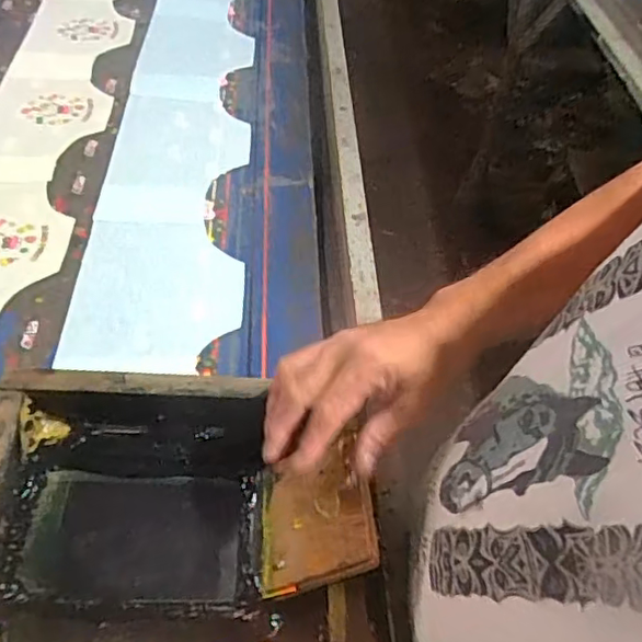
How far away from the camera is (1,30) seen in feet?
3.373

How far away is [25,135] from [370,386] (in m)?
0.644

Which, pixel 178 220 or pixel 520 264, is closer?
pixel 520 264

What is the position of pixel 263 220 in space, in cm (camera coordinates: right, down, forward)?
(-6.8, -11.9, 76.1)

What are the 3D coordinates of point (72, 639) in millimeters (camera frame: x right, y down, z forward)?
(-172, 221, 445)

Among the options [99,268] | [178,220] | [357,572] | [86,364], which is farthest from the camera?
[178,220]

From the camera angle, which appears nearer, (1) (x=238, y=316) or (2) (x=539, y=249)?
(2) (x=539, y=249)

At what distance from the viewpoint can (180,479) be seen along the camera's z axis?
1.751 feet

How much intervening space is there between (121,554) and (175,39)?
0.843 m

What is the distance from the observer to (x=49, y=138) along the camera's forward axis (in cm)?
82.9

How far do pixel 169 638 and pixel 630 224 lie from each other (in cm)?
45.8

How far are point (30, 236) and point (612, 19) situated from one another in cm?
107.5

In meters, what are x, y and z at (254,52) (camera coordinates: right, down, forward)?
(-0.108, -0.436, 1.040)

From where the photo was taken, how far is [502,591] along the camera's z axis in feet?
1.155

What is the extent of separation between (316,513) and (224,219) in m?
0.400

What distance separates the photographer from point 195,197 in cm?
76.9

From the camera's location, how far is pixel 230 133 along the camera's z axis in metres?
0.863

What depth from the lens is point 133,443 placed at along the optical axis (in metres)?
0.552

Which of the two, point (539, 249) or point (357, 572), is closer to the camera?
point (357, 572)

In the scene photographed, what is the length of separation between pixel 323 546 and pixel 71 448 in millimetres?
239

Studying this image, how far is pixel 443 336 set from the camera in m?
0.466

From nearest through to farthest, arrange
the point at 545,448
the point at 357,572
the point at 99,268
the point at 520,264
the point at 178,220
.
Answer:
the point at 545,448, the point at 357,572, the point at 520,264, the point at 99,268, the point at 178,220

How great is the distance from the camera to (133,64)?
0.985 m
